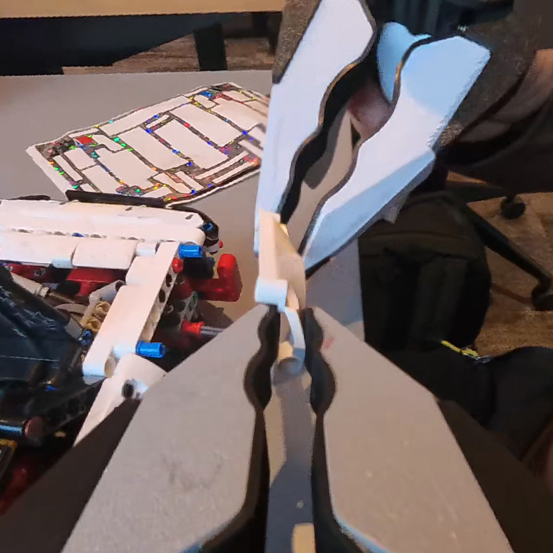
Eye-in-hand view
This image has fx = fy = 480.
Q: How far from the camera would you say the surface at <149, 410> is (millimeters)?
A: 90 mm.
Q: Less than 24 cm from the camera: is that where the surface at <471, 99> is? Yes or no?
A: Yes.
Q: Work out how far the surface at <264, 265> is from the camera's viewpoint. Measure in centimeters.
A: 14.5 cm.
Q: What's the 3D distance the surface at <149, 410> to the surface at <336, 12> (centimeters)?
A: 16.8 cm.
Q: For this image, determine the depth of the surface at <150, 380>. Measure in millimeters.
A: 153 mm.
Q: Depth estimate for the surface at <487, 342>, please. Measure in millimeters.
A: 1103 mm.
